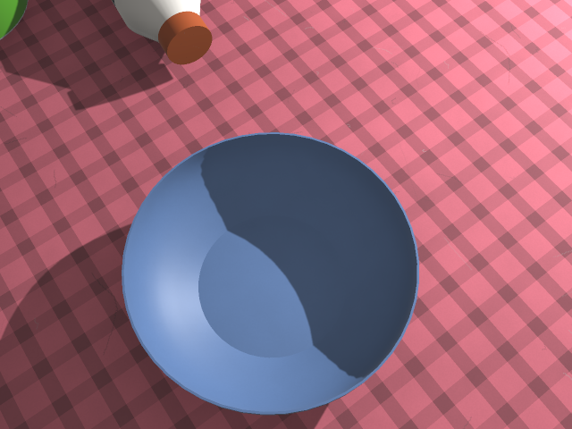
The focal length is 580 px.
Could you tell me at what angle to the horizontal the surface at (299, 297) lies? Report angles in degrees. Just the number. 0
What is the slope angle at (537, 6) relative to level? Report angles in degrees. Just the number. 0
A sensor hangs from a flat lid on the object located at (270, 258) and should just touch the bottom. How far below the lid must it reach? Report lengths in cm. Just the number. 3.8
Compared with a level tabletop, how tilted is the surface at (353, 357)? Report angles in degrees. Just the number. 41
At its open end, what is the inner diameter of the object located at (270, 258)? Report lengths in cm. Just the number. 14.1
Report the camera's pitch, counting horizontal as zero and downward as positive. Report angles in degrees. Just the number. 66
